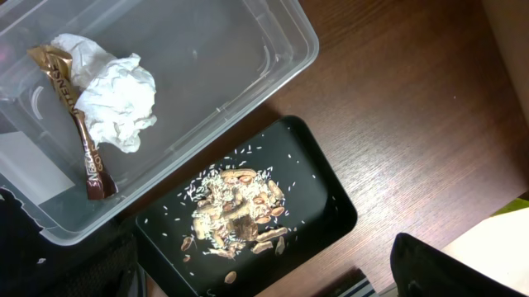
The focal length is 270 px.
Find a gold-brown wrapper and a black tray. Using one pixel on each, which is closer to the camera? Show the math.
Gold-brown wrapper: pixel (52, 58), depth ≈ 27.1 cm
Black tray: pixel (318, 205), depth ≈ 39.8 cm
Compare the depths: 27.1 < 39.8
Closer: gold-brown wrapper
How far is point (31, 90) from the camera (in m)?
0.31
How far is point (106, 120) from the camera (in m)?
0.29
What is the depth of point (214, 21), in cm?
33.6
